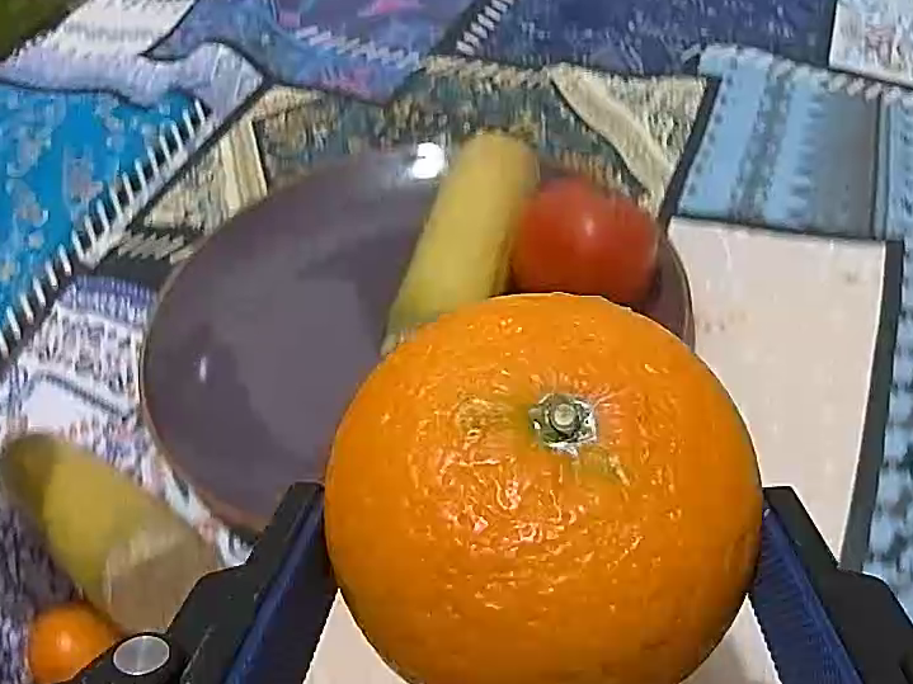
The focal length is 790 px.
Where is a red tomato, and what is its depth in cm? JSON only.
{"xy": [583, 240], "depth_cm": 24.9}
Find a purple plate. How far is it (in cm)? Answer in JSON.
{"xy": [266, 331], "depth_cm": 28.3}
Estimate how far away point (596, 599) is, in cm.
8.7
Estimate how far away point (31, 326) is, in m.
0.30
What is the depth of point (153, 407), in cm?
23.8
